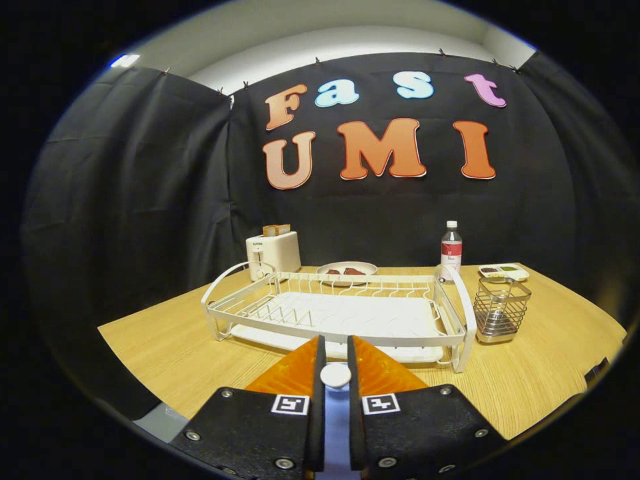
How far from the counter at pixel (181,347) is the bare dish rack at pixel (338,313)? A rough figure will do.
32 cm
How far from the point at (318,144) is the point at (341,196)? A rough figure will do.
29 cm
How far from the point at (191,188) is the point at (255,233)? A rough figure will do.
42 cm
How far from the point at (183,224) is the point at (285,274)? A rough figure will do.
65 cm
For this image, determine the depth of the point at (318,144). A rough figure will do.
87 cm
How far off is the counter at pixel (181,347) from whoever took this picture? A rough figure will do.
28 cm
